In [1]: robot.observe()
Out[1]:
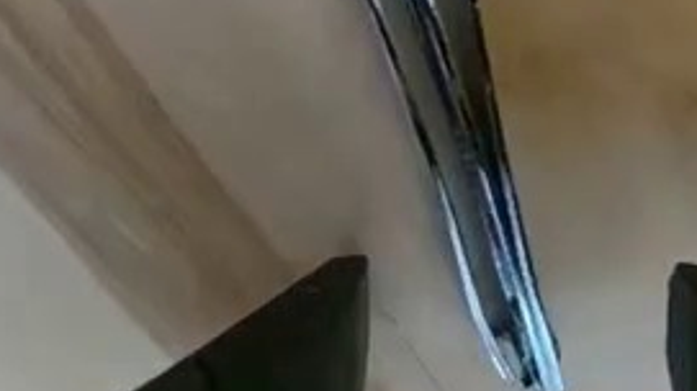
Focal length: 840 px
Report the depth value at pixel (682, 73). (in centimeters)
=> The depth is 9.9cm.
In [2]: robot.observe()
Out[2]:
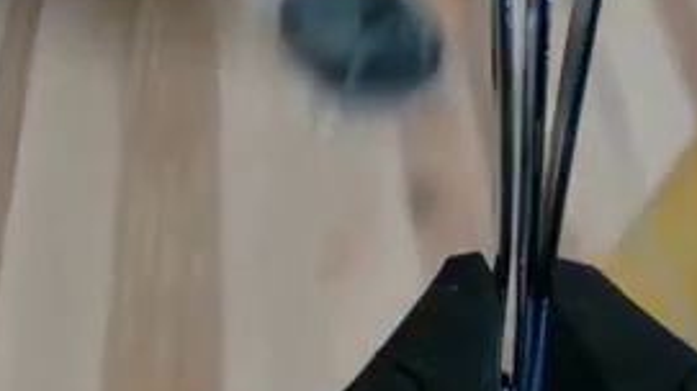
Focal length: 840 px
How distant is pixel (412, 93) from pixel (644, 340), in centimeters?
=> Looks like 36.9cm.
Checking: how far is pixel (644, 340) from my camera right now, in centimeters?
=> 7.7cm from the camera.
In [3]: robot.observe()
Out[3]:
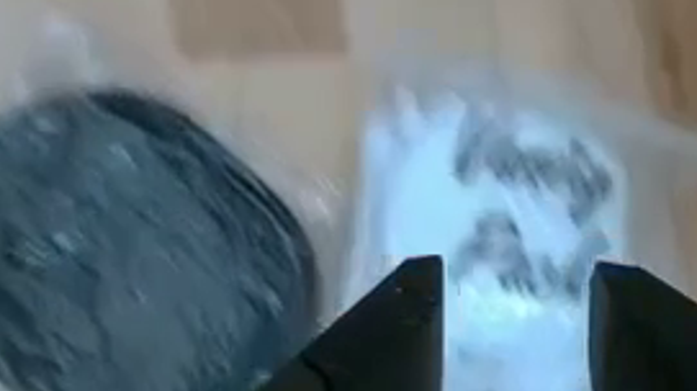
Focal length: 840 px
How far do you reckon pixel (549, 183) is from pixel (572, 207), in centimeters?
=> Straight line: 0.8cm.
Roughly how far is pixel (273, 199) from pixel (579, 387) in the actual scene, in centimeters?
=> They're about 8.9cm apart.
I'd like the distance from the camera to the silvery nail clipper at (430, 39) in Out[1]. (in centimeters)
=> 9.5cm, roughly.
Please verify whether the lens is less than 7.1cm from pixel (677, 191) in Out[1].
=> No.
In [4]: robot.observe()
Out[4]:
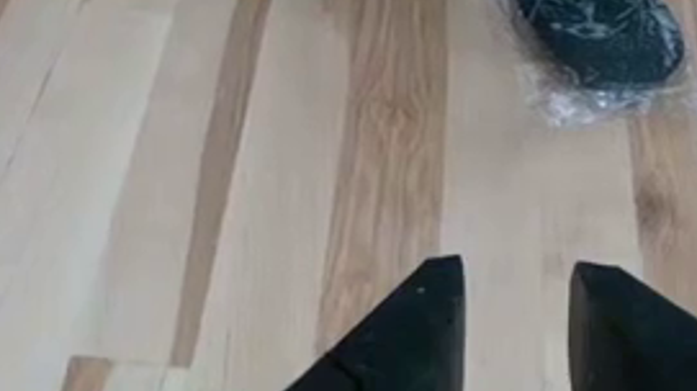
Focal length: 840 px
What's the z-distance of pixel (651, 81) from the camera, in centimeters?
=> About 38.8cm from the camera.
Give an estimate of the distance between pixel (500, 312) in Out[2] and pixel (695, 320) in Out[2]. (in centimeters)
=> About 15.9cm apart.
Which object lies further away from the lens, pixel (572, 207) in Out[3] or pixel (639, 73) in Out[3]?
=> It's pixel (639, 73) in Out[3].
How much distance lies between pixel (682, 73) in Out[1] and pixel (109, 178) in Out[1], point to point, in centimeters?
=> Around 6.9cm.
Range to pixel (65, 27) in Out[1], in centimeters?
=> 9.1cm or so.
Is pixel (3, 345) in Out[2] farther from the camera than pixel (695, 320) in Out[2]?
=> Yes.
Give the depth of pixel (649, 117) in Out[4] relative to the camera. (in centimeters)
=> Roughly 39.0cm.
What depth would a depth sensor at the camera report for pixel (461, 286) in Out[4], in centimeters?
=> Looks like 9.9cm.
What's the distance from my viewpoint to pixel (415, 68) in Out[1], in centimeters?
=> About 9.6cm.
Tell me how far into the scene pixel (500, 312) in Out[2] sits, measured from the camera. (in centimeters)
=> That's 8.6cm.
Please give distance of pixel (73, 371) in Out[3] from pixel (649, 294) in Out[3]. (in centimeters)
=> About 14.5cm, straight-line.
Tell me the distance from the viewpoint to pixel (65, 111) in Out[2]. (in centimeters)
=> 41.0cm.
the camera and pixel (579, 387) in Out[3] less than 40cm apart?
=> Yes.
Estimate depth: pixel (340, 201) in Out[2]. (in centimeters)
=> About 40.1cm from the camera.
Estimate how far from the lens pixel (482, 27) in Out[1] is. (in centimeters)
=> The depth is 9.5cm.
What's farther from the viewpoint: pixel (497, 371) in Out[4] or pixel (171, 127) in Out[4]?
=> Pixel (171, 127) in Out[4] is further.
